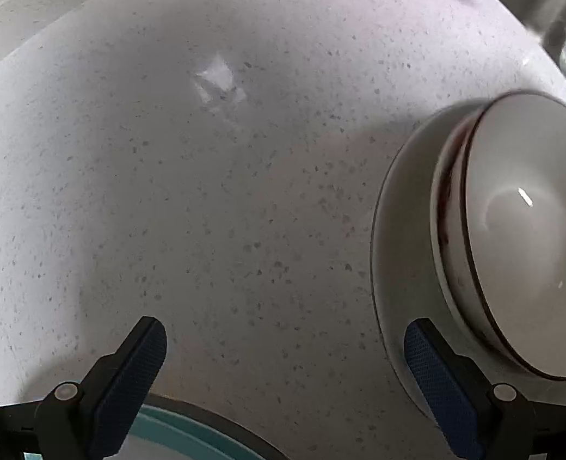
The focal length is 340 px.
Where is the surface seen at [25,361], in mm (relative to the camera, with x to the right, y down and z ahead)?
(-149, 72, 142)

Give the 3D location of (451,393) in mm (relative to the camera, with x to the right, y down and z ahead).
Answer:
(45, 42, 73)

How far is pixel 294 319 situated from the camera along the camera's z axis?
0.151m

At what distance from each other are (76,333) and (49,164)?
0.108 meters

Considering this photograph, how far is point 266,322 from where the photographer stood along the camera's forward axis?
15.0cm

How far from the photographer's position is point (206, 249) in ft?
0.528

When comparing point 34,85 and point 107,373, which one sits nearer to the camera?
point 107,373

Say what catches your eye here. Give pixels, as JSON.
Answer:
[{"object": "white plate", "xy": [395, 231]}]

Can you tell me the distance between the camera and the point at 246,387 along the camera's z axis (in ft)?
0.463

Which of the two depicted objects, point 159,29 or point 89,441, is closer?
point 89,441

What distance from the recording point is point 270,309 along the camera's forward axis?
15.2 centimetres

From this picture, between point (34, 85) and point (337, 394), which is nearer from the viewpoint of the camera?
point (337, 394)

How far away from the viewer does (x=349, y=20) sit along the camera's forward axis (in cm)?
21.1

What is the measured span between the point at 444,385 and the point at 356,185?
112 mm

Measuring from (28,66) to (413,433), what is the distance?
1.250 feet

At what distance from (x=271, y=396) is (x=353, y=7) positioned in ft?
0.868

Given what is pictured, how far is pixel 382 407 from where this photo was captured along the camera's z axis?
5.50 inches

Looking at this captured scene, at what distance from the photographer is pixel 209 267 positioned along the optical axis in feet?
0.519
